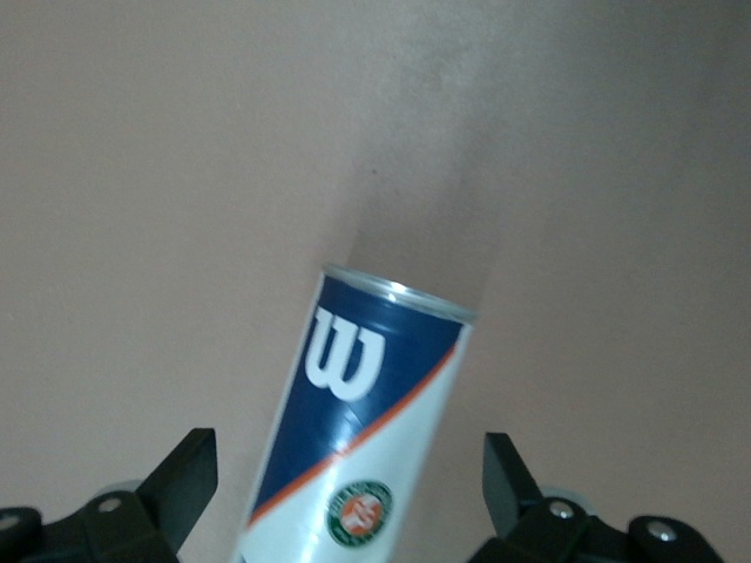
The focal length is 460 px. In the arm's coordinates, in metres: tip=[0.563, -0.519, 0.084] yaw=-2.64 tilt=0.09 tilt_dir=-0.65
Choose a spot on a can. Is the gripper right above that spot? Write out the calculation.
Can: at (381, 343)
Going straight down, the gripper lands at: (355, 441)
Gap right in the image ≈ 0.011 m
Gap up in the image ≈ 0.039 m
Image right, in the arm's axes = (cos(yaw), sin(yaw)) = (cos(-2.64), sin(-2.64)) = (-0.877, -0.481)
Image up, in the arm's axes = (-sin(yaw), cos(yaw)) = (0.481, -0.877)
Move = gap right × image right + gap up × image up = 0.011 × (-0.877, -0.481) + 0.039 × (0.481, -0.877) = (0.009, -0.039) m
Target = tip + move = (0.563, -0.519) + (0.009, -0.039) = (0.572, -0.558) m
Length of the move = √(0.009² + (-0.039)²) = 0.040 m
Lined up (within 0.02 m)? 0.040 ≥ 0.02, so no
